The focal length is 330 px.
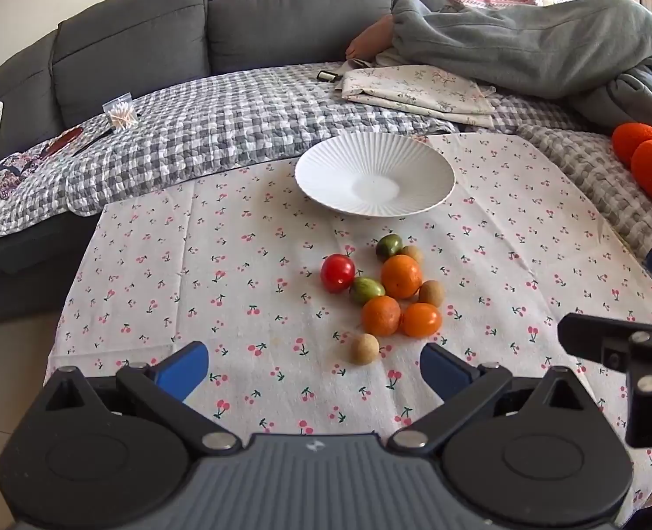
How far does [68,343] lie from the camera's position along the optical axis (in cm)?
30.2

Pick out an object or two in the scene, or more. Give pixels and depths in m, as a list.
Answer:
- red tomato [337,273]: 0.322 m
- white ribbed plate [318,179]: 0.437 m
- cherry-print cloth [187,280]: 0.362 m

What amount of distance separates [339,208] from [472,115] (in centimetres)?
40.1

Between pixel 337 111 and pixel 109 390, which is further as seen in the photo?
pixel 337 111

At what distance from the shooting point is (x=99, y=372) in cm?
28.0

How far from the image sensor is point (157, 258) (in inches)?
15.36

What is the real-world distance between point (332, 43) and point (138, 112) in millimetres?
584

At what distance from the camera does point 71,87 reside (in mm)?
722

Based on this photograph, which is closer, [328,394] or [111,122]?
[328,394]

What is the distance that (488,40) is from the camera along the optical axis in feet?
1.703

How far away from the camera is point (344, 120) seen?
533mm

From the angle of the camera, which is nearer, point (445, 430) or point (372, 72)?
point (445, 430)

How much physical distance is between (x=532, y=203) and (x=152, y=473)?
20.53 inches

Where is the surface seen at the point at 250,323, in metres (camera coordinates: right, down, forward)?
(-0.076, 0.060, 0.320)

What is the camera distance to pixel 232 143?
0.507 meters

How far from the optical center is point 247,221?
42.6cm

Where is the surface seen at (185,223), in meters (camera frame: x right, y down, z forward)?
(-0.202, -0.060, 0.436)

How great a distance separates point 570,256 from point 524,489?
1.359 feet
